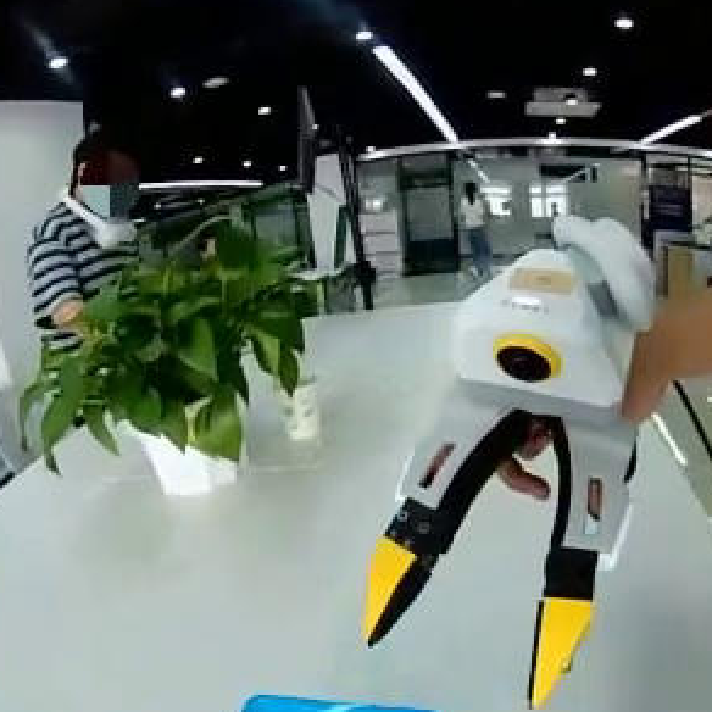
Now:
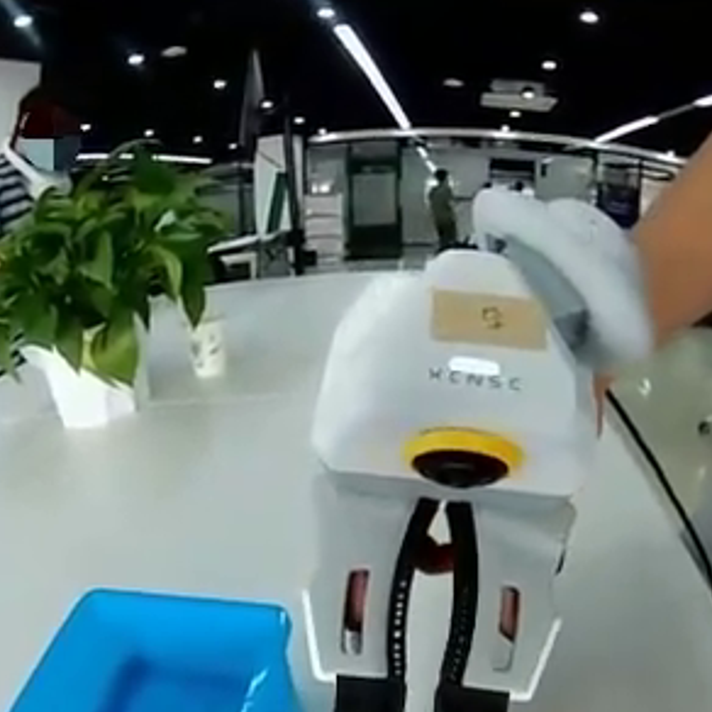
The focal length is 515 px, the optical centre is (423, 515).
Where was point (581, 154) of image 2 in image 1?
[629, 156]
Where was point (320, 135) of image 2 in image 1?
[369, 153]
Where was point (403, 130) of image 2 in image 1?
[451, 143]
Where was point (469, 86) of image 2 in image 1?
[512, 97]
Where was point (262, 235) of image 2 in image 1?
[329, 269]
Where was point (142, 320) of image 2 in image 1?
[242, 398]
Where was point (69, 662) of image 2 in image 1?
out of view
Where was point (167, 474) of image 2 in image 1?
[284, 552]
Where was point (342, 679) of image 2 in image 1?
out of view
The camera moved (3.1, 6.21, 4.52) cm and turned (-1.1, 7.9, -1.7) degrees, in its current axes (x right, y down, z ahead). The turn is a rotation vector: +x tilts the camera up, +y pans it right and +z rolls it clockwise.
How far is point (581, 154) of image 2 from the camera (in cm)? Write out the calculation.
Match in image 1: (629, 156)
Lens distortion: too large to triangulate
Depth by eye ≈ 472.5 cm
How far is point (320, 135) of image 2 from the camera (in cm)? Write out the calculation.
Match in image 1: (369, 153)
Lens distortion: too large to triangulate
Depth by eye ≈ 471.7 cm
